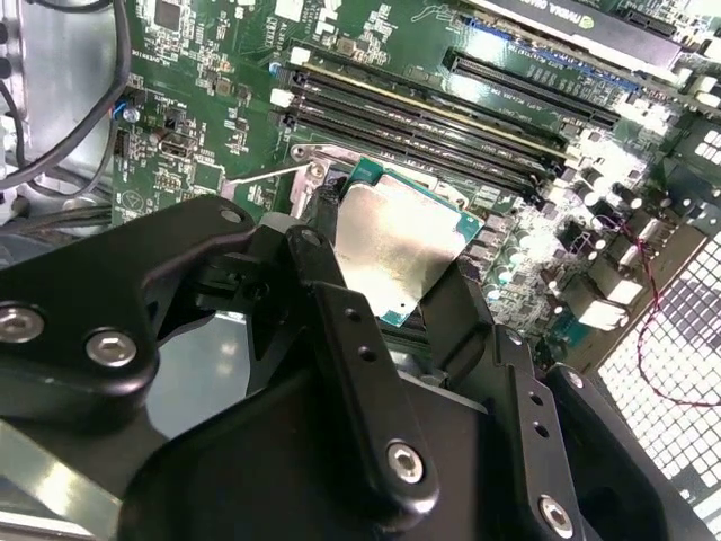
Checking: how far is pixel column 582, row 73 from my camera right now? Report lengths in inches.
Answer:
8.5 inches
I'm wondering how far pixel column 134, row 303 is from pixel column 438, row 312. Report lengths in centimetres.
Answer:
10.2 centimetres
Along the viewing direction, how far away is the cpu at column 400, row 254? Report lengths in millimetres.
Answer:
152 millimetres
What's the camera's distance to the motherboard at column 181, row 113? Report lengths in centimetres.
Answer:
22.8 centimetres
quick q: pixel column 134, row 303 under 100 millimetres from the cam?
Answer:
Yes
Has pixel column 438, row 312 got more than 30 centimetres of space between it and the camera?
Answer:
No
